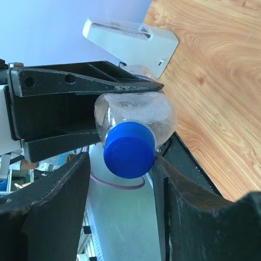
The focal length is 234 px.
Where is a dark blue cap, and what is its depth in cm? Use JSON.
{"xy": [129, 149], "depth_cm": 13.0}
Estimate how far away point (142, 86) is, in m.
0.207
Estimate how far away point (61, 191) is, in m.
0.093
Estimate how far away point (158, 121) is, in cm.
17.4
